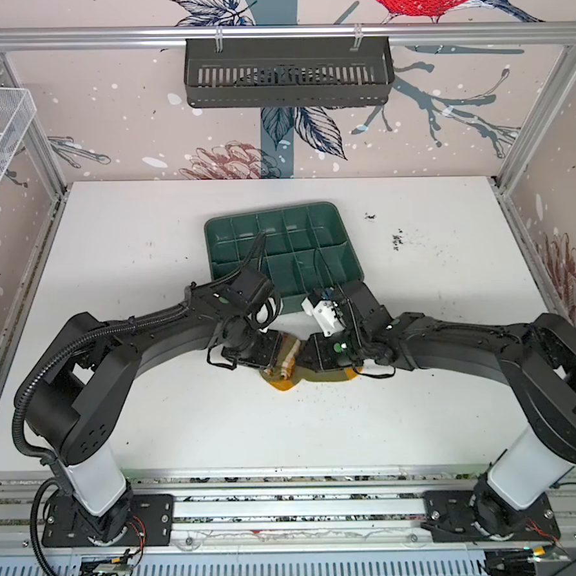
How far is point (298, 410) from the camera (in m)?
0.86
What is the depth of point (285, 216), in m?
1.07
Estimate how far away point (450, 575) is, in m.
0.70
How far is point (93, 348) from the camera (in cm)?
51.7
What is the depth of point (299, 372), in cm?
87.8
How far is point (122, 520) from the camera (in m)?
0.67
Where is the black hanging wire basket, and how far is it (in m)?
(218, 73), 0.952 m
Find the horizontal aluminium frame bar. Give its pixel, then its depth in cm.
(499, 34), 93.2 cm
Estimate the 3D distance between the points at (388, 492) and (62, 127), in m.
1.02
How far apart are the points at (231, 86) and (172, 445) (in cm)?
74.7
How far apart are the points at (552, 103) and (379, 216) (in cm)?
45.6
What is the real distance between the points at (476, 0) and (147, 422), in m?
1.02
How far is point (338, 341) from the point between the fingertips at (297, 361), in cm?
13.3
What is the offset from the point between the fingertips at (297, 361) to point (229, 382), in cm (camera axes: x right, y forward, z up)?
-13.0, -0.7, -3.8
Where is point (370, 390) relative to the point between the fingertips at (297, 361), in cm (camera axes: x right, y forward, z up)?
13.8, -1.1, -5.1
